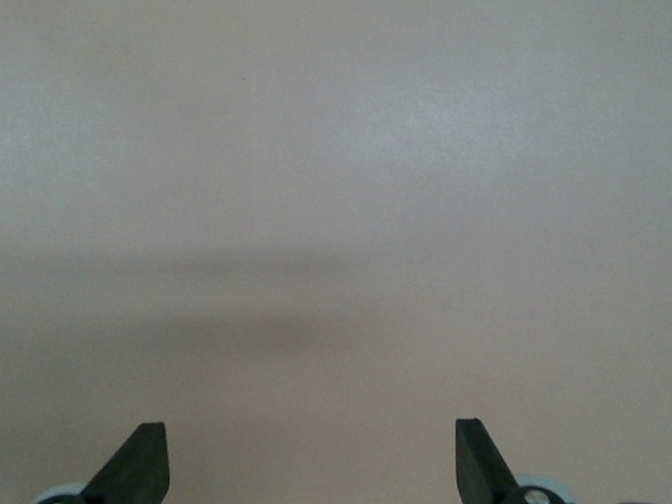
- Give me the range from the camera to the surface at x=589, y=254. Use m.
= 0.610
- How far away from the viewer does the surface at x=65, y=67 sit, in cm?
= 60.4
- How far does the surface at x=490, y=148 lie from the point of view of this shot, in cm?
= 59.8
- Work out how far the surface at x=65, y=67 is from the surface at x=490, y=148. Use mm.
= 535
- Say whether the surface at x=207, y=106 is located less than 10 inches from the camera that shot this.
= No.
